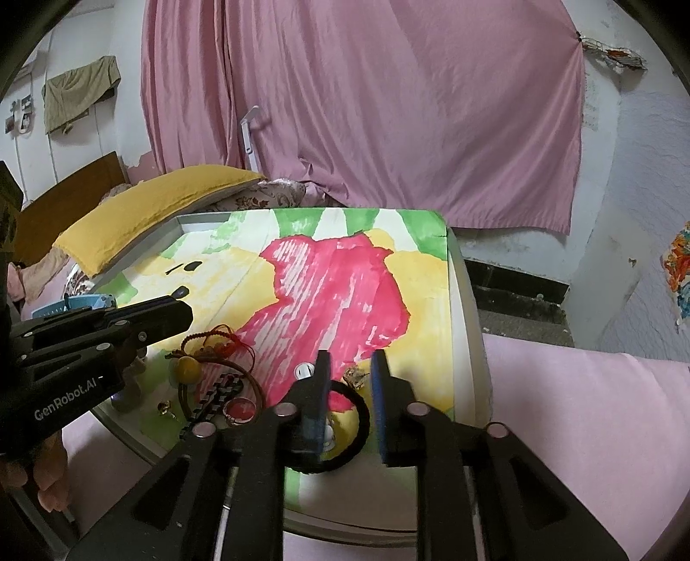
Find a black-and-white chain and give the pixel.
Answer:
(215, 396)

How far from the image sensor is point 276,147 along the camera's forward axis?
1.159 m

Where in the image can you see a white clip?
(304,370)

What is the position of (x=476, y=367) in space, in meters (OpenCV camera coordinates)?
(0.068, 0.040, 0.124)

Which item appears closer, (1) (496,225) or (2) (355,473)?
(2) (355,473)

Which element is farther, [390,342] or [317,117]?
[317,117]

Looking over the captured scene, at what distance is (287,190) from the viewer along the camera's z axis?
0.912 metres

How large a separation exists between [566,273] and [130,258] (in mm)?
1635

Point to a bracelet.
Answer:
(211, 341)

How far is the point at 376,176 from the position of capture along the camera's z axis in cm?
111.6

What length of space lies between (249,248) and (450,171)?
0.991 metres

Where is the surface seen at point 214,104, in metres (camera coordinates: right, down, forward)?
(-0.719, -1.011, 1.039)

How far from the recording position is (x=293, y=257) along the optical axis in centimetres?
25.1

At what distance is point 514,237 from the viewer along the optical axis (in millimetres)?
1060

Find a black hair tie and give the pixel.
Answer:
[361,424]

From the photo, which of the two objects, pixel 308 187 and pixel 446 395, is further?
pixel 308 187

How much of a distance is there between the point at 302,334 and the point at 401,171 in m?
1.063

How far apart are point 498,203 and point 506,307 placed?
21.82 inches

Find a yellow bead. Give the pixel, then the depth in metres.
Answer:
(187, 368), 0.133 metres

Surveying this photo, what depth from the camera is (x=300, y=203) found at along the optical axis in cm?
101.5

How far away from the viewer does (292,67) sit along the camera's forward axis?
84.8cm

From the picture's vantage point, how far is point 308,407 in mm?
81
